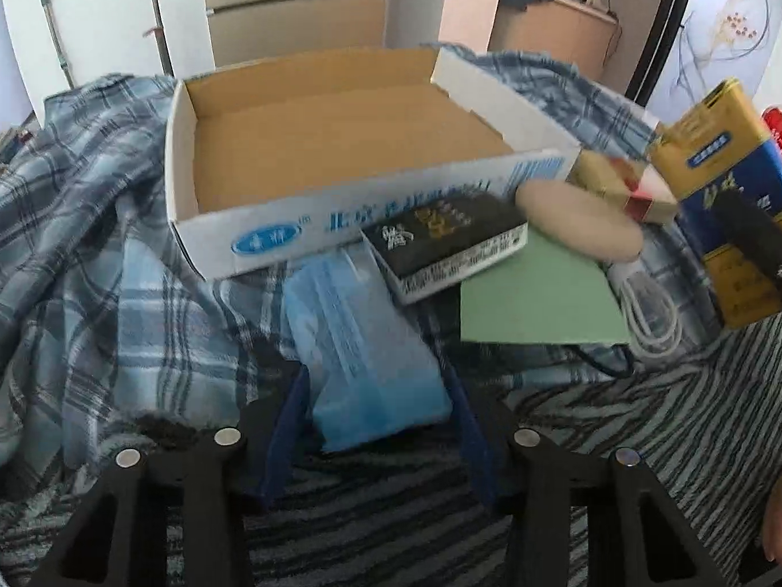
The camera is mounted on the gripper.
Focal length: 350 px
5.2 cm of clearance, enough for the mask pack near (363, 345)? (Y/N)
Y
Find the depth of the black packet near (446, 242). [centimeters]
13.5 cm.
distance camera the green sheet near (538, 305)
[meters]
About 0.128 m from the camera.
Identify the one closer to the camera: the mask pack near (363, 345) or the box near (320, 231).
That would be the mask pack.
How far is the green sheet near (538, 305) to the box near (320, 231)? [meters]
About 0.099 m apart.
